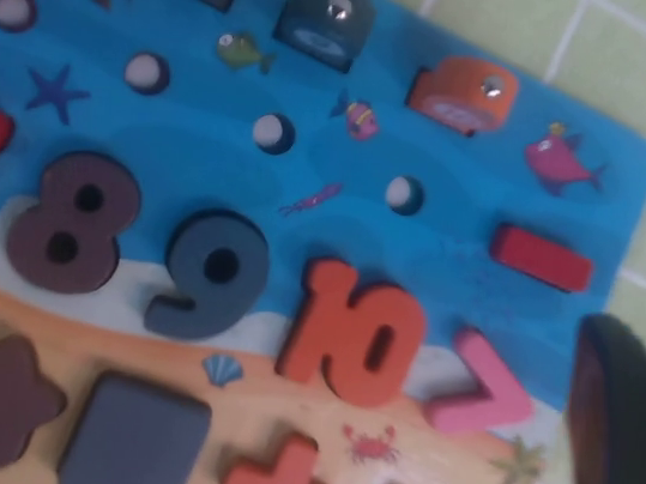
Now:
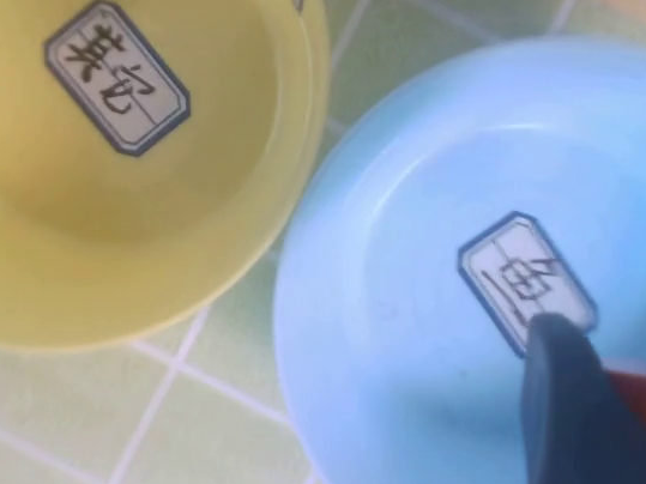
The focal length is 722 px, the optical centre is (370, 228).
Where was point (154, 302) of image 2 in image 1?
out of view
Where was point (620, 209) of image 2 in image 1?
out of view
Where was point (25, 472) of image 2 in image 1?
out of view
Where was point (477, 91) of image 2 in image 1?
out of view
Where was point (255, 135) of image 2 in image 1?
out of view
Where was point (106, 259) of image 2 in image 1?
out of view
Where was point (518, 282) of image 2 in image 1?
out of view
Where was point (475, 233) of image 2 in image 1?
out of view
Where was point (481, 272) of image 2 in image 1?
out of view
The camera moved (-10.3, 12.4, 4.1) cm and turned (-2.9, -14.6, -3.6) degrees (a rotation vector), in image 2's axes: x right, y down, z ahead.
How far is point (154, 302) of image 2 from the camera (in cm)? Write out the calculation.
In image 1: out of view, so can't triangulate
Depth: about 16.6 cm
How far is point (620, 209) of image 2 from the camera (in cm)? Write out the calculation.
In image 1: out of view, so can't triangulate
Depth: about 19.8 cm
